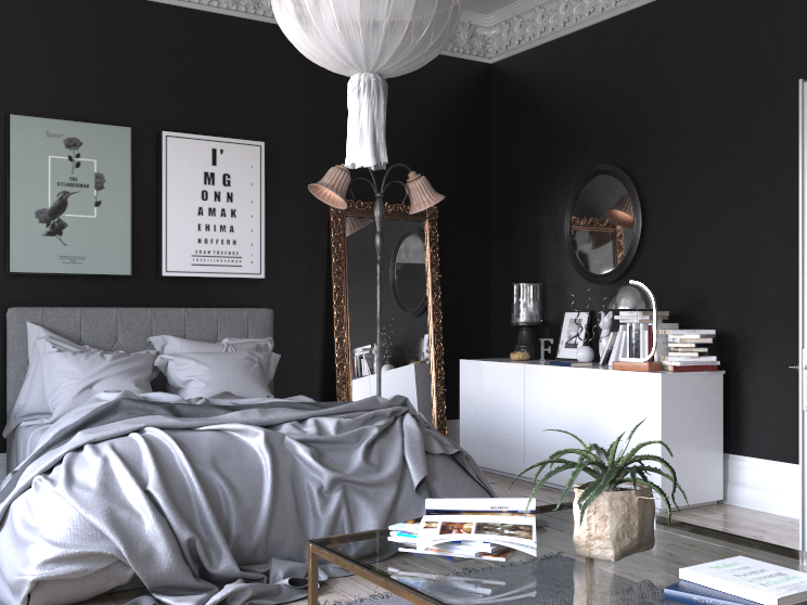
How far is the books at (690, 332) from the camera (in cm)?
632.2
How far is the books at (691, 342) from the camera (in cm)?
632.5
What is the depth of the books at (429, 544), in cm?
275.0
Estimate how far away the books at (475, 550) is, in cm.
271.4
